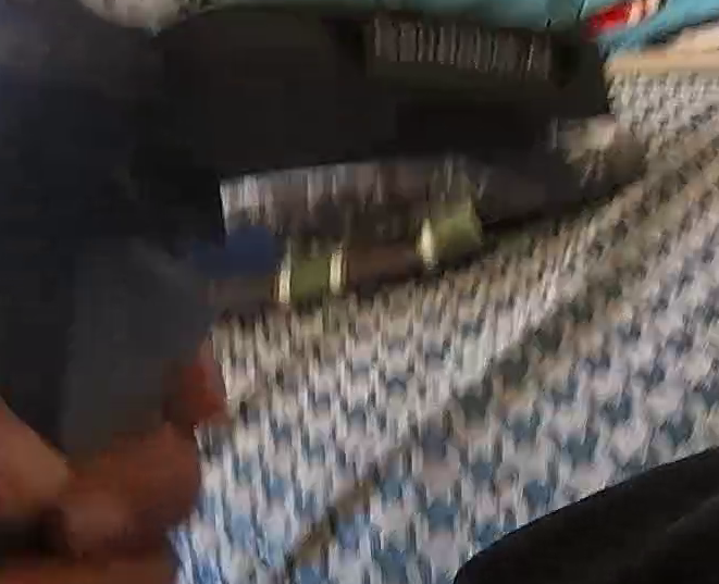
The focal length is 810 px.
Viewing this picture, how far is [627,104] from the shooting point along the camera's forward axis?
535mm

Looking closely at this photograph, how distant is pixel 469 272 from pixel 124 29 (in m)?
0.296

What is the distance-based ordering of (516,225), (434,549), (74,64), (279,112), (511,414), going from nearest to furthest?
(74,64)
(279,112)
(434,549)
(511,414)
(516,225)

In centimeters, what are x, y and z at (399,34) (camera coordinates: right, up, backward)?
(0.6, 4.6, -13.9)

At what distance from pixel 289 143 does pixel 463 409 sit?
0.173 m

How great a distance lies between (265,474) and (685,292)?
0.185 metres

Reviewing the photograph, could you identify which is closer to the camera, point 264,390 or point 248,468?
point 248,468

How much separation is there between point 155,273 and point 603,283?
0.242 meters

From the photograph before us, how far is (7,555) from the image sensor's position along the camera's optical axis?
0.378ft

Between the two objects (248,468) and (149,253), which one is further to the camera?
(248,468)

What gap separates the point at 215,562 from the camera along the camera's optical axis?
0.276 m

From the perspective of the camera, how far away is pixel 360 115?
0.140 m

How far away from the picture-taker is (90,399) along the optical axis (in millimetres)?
130

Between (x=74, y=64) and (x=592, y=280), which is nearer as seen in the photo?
(x=74, y=64)

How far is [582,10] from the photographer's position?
65.3cm

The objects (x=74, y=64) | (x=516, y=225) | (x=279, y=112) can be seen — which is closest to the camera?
(x=74, y=64)

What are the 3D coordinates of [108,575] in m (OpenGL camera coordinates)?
(-0.042, -0.045, -0.123)

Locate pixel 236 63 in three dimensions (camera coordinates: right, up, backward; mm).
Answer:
(-21, 38, -131)

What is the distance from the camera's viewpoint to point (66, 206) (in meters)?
0.121

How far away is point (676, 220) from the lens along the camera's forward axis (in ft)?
1.218

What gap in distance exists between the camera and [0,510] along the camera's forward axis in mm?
104

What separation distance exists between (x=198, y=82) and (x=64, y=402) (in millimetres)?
56

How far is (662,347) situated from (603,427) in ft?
0.164
